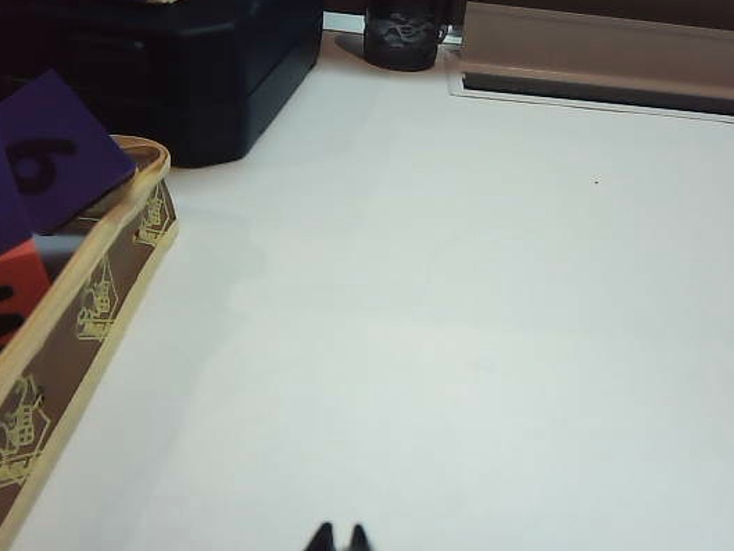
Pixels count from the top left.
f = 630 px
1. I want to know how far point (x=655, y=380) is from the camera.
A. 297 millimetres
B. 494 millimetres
A
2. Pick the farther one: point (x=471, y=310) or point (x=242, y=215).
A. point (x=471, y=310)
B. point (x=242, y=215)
B
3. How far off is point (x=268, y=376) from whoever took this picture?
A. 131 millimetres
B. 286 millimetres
B
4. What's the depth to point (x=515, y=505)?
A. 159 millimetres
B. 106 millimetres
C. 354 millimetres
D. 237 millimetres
D
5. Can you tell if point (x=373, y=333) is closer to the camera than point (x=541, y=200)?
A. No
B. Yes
B
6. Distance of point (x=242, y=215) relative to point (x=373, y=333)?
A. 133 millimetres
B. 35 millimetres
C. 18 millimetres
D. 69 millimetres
A
